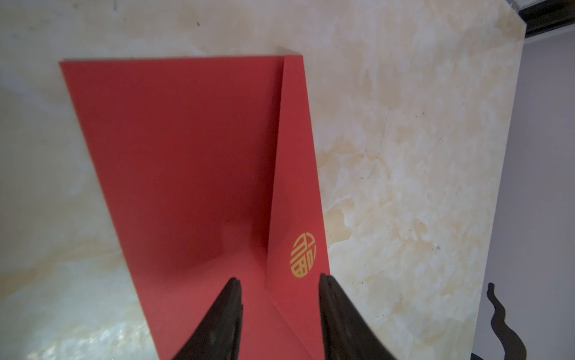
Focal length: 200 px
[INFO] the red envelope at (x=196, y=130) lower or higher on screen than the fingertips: higher
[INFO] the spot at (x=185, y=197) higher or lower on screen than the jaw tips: higher
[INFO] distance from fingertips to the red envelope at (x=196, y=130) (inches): 3
